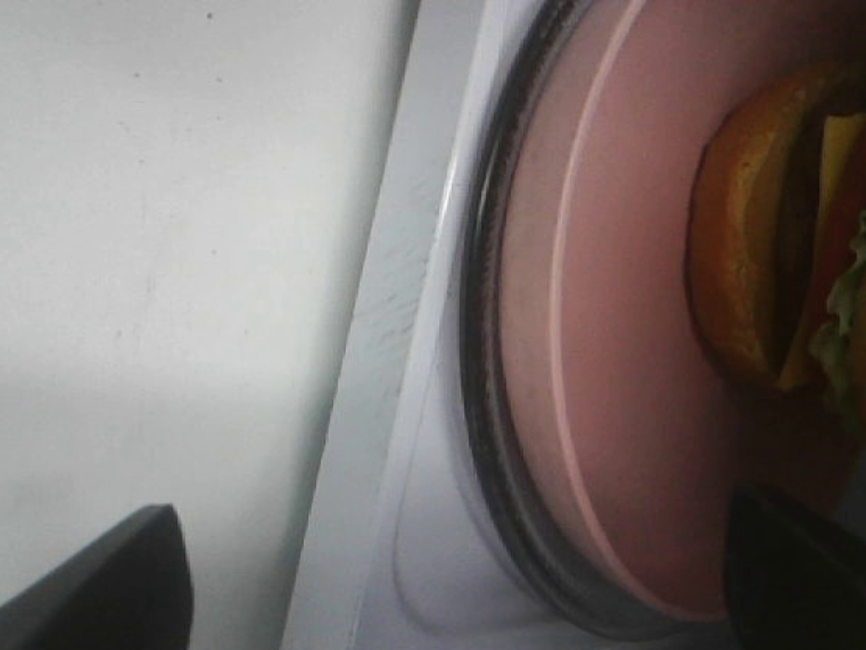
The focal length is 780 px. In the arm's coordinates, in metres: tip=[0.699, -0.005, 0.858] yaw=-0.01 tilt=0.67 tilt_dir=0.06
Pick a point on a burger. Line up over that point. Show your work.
Burger: at (815, 248)
Where the gripper would land: (181, 365)
Offset right in the picture ≈ 0.142 m
Offset up in the picture ≈ 0.027 m
Picture right, in the arm's axes = (cos(yaw), sin(yaw)) = (cos(-0.01), sin(-0.01)) = (1.000, -0.010)
Picture up, in the arm's axes = (-sin(yaw), cos(yaw)) = (0.010, 1.000)
Move = offset right × picture right + offset up × picture up = 0.142 × (1.000, -0.010) + 0.027 × (0.010, 1.000) = (0.142, 0.026) m
New position = tip + move = (0.699, -0.005) + (0.142, 0.026) = (0.841, 0.021) m
Length of the move = √(0.142² + 0.026²) = 0.144 m
Already lined up (within 0.02 m)? 0.144 ≥ 0.02, so no
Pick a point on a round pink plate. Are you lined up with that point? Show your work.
Round pink plate: at (639, 443)
Where the gripper would land: (181, 365)
Offset right in the picture ≈ 0.119 m
Offset up in the picture ≈ -0.037 m
Picture right, in the arm's axes = (cos(yaw), sin(yaw)) = (cos(-0.01), sin(-0.01)) = (1.000, -0.010)
Picture up, in the arm's axes = (-sin(yaw), cos(yaw)) = (0.010, 1.000)
Move = offset right × picture right + offset up × picture up = 0.119 × (1.000, -0.010) + (-0.037) × (0.010, 1.000) = (0.119, -0.038) m
New position = tip + move = (0.699, -0.005) + (0.119, -0.038) = (0.818, -0.043) m
Length of the move = √(0.119² + (-0.038)²) = 0.125 m
Lined up (within 0.02 m)? 0.125 ≥ 0.02, so no
